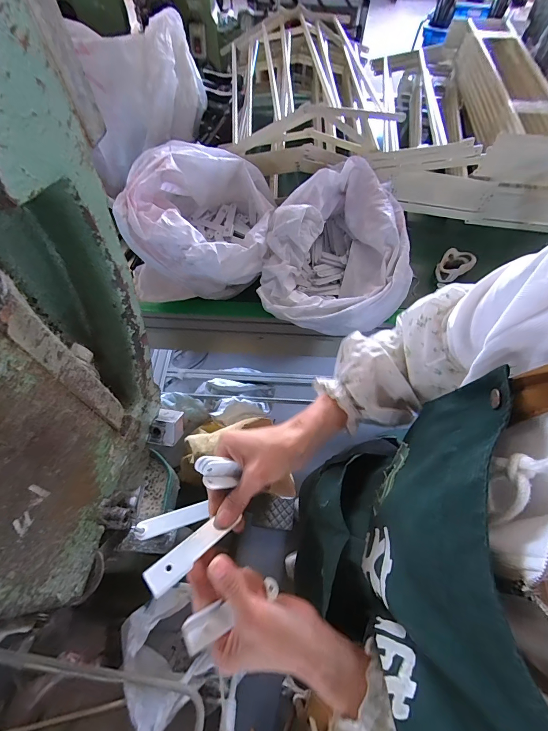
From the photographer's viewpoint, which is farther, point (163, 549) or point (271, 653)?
point (163, 549)

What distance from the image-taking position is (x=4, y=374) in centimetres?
10.6

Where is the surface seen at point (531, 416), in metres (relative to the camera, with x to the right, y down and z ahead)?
(0.149, 0.029, 0.190)

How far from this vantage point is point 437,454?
0.238 m

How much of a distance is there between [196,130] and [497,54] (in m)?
0.984

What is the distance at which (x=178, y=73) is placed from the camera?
0.855 m

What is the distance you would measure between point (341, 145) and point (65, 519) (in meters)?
0.933

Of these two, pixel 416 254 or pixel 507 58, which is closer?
pixel 416 254

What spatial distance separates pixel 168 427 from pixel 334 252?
27.39 inches

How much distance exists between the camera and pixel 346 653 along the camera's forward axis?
284 mm

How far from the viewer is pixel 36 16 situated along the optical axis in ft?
0.360

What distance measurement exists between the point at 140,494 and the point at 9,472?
0.597 ft

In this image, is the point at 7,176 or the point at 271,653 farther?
the point at 271,653

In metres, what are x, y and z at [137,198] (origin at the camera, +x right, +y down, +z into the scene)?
(-0.258, -0.315, 0.621)

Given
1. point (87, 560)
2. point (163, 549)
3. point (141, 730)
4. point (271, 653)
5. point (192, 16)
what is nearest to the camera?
point (87, 560)

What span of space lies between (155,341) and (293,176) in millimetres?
593

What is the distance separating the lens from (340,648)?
0.285 m

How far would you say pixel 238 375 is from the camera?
144.0cm

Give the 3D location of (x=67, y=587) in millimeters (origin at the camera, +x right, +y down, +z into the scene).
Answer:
(-94, 101, 150)

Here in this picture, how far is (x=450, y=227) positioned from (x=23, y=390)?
3.487ft

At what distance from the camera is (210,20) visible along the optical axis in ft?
4.686

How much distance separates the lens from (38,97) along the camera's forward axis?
114 mm

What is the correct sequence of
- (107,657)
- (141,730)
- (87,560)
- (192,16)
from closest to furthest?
(87,560)
(141,730)
(107,657)
(192,16)
